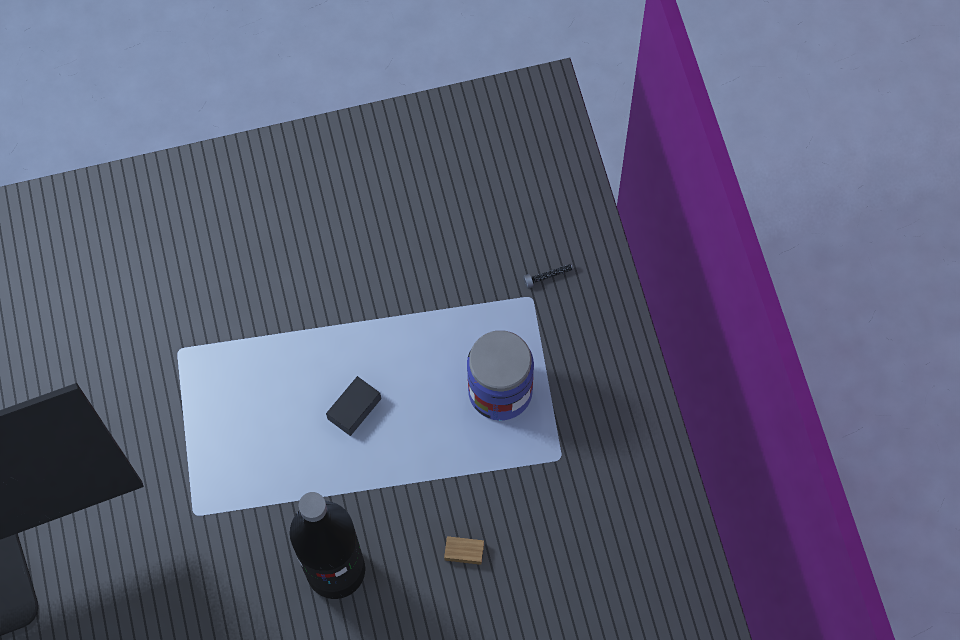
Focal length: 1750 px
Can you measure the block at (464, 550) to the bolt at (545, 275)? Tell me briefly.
Going straight from the block at (464, 550) to the bolt at (545, 275) covers 0.40 m.
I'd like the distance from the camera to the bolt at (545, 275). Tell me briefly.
The camera is separated from the bolt at (545, 275) by 2.37 m.
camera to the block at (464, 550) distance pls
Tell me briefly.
In this image, the depth of the block at (464, 550) is roughly 2.23 m.
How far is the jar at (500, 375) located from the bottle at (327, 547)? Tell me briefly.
The real-world distance between the jar at (500, 375) and the bottle at (327, 547) is approximately 0.33 m.
